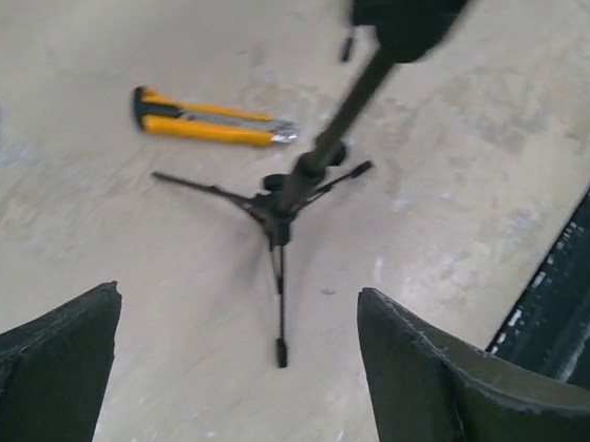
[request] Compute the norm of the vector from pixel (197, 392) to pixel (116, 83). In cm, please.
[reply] 27 centimeters
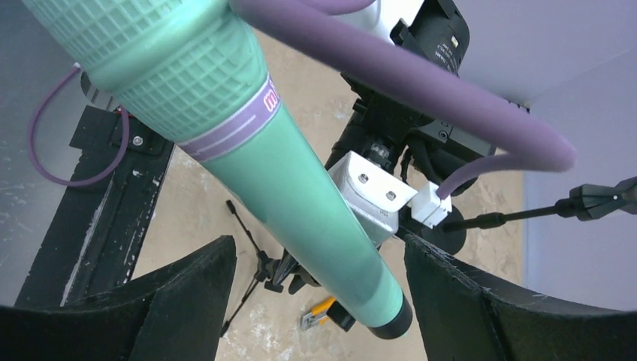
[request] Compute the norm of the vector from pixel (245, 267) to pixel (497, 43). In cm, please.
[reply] 65 centimeters
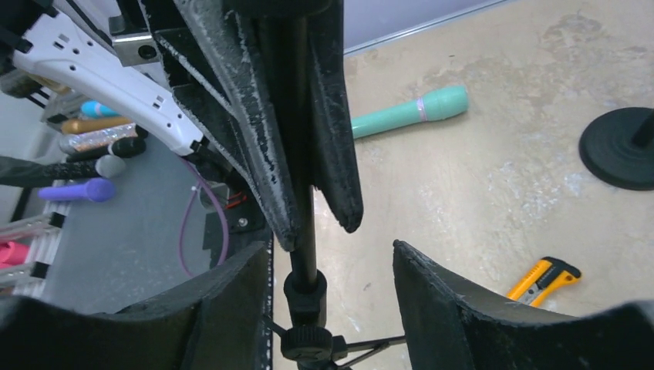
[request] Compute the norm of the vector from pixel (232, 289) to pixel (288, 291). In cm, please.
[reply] 6 centimeters
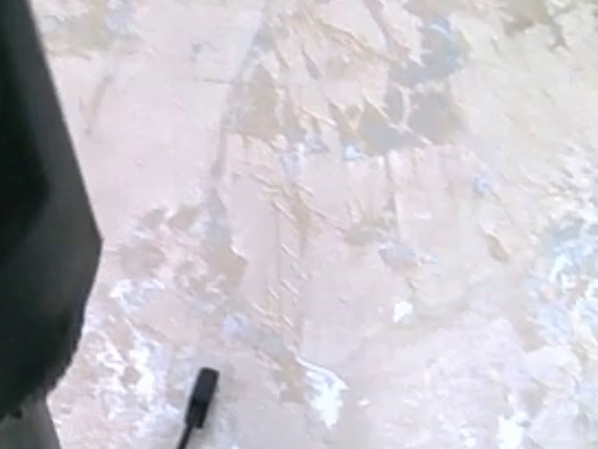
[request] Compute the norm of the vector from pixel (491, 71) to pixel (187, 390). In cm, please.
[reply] 20 centimeters
